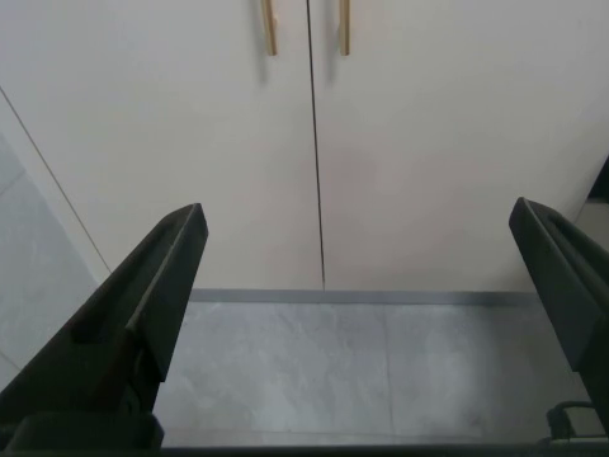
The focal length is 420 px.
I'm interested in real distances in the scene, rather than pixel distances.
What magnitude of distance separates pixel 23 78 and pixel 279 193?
349mm

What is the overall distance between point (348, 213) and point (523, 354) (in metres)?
0.453

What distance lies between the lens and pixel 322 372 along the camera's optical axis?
75.1 centimetres

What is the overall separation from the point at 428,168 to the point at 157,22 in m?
0.379

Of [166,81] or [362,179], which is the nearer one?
[166,81]

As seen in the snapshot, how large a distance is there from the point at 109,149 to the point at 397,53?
404mm

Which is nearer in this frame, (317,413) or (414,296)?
(317,413)

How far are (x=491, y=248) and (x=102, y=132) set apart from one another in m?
0.613

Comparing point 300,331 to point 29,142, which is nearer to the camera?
point 29,142

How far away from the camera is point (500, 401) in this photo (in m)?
0.688

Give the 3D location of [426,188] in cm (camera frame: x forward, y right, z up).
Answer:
(58.8, 18.1, 5.8)

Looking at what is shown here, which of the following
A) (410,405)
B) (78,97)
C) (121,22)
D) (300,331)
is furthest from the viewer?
(300,331)

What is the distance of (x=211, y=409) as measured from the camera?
724mm

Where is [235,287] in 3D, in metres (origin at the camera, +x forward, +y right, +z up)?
(0.763, -0.124, -0.109)

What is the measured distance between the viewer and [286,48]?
46.9cm

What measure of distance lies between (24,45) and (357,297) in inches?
25.87

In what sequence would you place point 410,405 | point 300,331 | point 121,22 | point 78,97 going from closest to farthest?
point 121,22, point 78,97, point 410,405, point 300,331

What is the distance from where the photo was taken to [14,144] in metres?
0.586

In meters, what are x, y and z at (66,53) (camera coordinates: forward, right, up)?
(0.494, -0.277, 0.204)

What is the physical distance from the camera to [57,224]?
68.0 centimetres

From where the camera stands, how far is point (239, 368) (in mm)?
769

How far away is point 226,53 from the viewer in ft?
1.569

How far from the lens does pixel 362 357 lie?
0.763 metres
